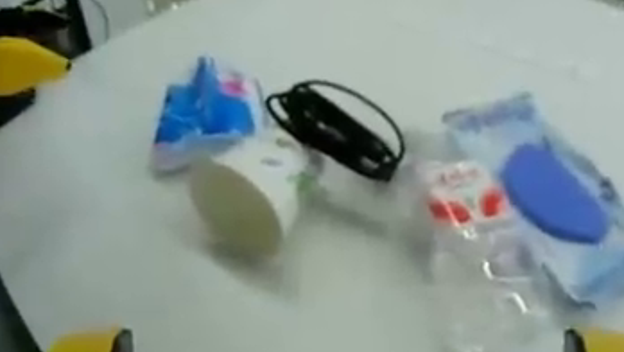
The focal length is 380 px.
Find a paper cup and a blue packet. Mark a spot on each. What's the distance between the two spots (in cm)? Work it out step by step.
Paper cup: pixel (248, 189), depth ≈ 20.7 cm
Blue packet: pixel (601, 270), depth ≈ 20.9 cm
Gap in the image plane ≈ 23.5 cm
Depth gap = 20.9 − 20.7 = 0.2 cm
Distance = √(gap in the image plane² + depth gap²) = √(23.5² + 0.2²) = 23.5 cm
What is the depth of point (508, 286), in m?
0.220
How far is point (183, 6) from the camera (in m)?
0.647
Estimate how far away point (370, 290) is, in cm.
22.3
